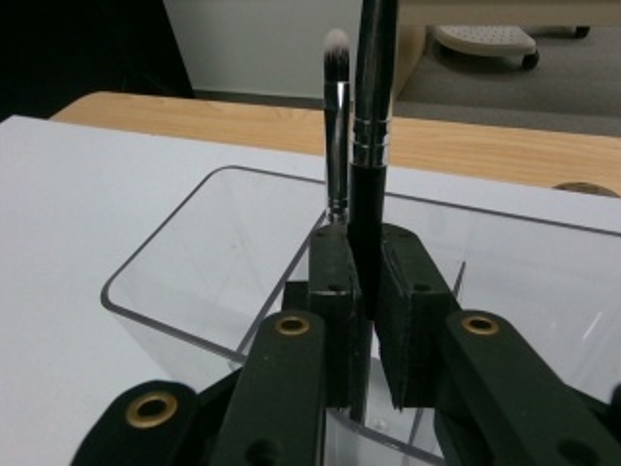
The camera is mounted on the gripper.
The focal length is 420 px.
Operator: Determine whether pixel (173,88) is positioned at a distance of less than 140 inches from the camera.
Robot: Yes
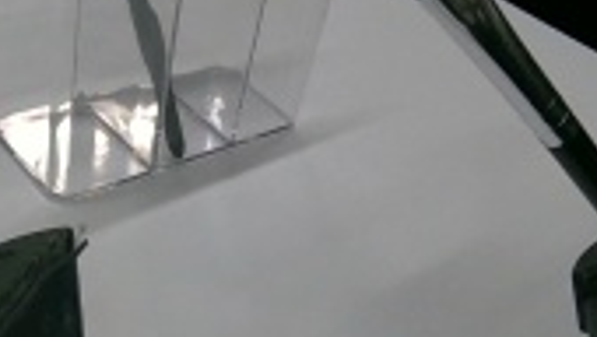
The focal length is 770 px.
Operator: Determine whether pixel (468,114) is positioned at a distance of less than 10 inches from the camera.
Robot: No
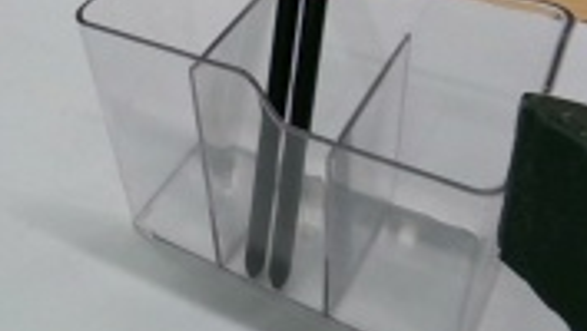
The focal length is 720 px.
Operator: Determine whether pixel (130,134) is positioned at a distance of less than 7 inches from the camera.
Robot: No
